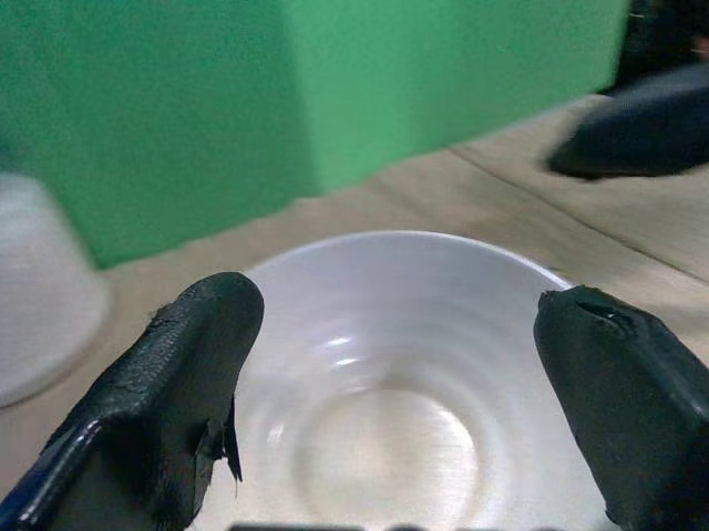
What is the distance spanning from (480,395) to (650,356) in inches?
4.96

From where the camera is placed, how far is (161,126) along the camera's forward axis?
1.005ft

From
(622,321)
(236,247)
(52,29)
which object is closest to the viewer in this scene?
(622,321)

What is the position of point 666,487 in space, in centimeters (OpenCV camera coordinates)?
(4.3, 3.0, 6.3)

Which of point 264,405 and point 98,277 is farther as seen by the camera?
point 98,277

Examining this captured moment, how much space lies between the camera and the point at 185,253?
354 mm

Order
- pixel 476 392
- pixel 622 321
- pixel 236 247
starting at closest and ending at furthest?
1. pixel 622 321
2. pixel 476 392
3. pixel 236 247

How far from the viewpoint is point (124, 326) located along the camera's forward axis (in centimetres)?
30.0

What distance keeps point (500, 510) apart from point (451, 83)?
0.36 m

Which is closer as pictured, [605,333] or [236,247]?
[605,333]

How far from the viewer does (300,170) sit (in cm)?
37.6

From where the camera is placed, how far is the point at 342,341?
21.9 centimetres

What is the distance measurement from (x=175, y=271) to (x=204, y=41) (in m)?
0.16

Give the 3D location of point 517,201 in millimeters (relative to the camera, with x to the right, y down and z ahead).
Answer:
(131, -55, 371)

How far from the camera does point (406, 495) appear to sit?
0.18 metres

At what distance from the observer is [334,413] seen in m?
0.21

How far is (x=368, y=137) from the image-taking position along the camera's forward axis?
1.293 ft

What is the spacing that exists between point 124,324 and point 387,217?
21.0 cm

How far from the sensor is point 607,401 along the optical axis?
7.5 cm

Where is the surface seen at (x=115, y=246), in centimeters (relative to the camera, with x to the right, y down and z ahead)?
(-17.8, -1.6, 32.9)

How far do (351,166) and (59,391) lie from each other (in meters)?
0.27

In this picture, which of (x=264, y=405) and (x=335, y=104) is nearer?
(x=264, y=405)

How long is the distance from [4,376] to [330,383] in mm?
181
